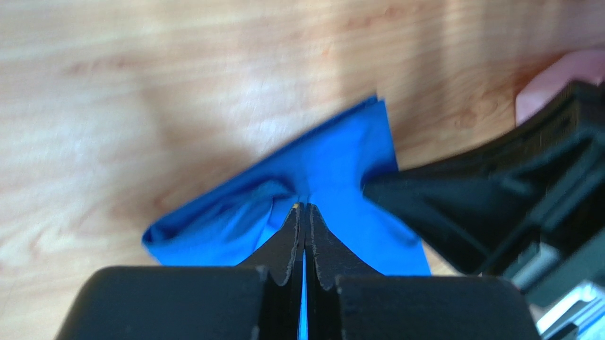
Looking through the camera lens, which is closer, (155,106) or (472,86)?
(155,106)

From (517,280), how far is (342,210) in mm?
103

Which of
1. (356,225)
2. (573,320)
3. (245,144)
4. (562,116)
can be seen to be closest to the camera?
(562,116)

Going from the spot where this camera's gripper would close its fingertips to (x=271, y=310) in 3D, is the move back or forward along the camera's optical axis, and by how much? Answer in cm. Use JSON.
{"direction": "back", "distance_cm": 10.9}

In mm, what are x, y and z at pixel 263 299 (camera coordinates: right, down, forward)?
(-5, 14, 33)

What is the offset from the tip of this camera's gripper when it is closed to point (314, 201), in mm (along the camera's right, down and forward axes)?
(6, -1, 47)

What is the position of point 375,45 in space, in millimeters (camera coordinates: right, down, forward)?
(40, -75, 180)

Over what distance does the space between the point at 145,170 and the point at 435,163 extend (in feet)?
0.505

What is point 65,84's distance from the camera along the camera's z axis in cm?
12.5

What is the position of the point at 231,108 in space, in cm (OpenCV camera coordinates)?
(-3.9, -3.3, 15.7)

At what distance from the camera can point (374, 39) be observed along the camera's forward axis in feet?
0.585

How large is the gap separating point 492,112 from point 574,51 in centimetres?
10.3

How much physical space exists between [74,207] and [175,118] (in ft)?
0.202

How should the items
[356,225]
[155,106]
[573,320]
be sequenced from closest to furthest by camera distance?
[155,106] < [356,225] < [573,320]

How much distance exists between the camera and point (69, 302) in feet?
0.504

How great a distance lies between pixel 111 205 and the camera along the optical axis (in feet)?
0.483

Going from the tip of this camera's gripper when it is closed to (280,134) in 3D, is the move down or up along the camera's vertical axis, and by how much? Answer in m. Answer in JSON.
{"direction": "up", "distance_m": 0.041}

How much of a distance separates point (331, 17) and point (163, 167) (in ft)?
0.383

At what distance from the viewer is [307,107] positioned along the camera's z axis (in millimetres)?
174

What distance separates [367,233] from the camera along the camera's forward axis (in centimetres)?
22.6

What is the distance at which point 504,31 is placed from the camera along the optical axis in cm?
22.1

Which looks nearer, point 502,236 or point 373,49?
point 502,236

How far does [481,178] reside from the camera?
14.0 centimetres

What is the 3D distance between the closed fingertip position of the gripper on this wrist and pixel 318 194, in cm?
4.7

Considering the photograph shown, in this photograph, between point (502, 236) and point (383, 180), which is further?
point (383, 180)

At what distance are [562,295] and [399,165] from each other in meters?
0.115

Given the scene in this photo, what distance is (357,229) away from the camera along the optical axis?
0.221 metres
